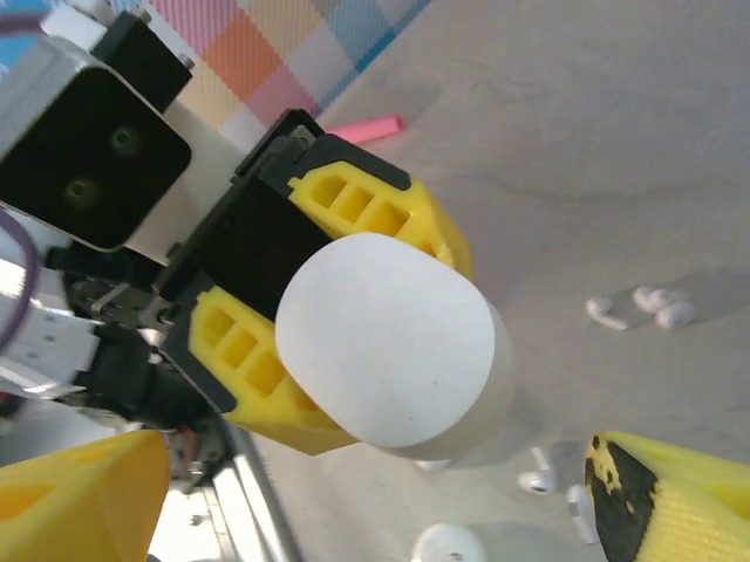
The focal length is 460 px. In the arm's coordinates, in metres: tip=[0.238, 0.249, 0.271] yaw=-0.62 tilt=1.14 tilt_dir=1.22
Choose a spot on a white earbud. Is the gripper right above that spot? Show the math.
White earbud: at (540, 482)
Where the gripper would land: (376, 456)
Gap right in the image ≈ -0.023 m (as if seen from straight overhead; perspective puts the point's pixel right of the landing spot)
Gap up in the image ≈ 0.039 m (as if seen from straight overhead; perspective puts the point's pixel below the landing spot)
Image right, in the arm's axes = (cos(yaw), sin(yaw)) = (cos(-0.62), sin(-0.62)) = (0.814, -0.581)
Image up, in the arm's axes = (-sin(yaw), cos(yaw)) = (0.581, 0.814)
Move = gap right * image right + gap up * image up = -0.023 * (0.814, -0.581) + 0.039 * (0.581, 0.814) = (0.004, 0.045) m
Target = tip + move = (0.238, 0.249) + (0.004, 0.045) = (0.242, 0.294) m
Length of the move = sqrt(0.004^2 + 0.045^2) = 0.045 m
Lined up (within 0.02 m)? 0.045 >= 0.02, so no
